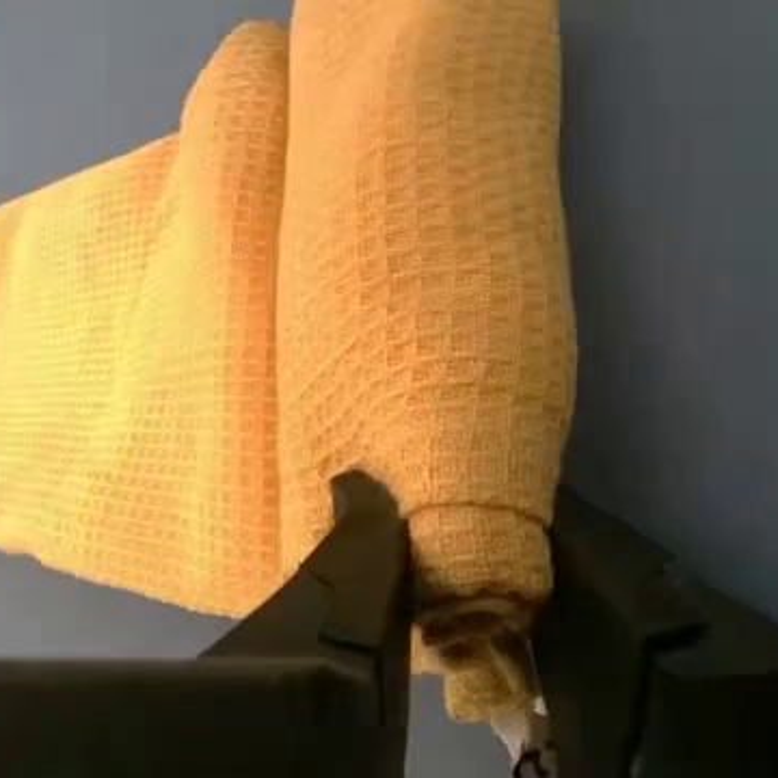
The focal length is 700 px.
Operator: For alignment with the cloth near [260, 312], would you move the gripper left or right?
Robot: left
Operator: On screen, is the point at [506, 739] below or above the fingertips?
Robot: below
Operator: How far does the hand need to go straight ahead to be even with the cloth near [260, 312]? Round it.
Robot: 3 cm
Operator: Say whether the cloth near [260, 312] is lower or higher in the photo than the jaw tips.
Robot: higher
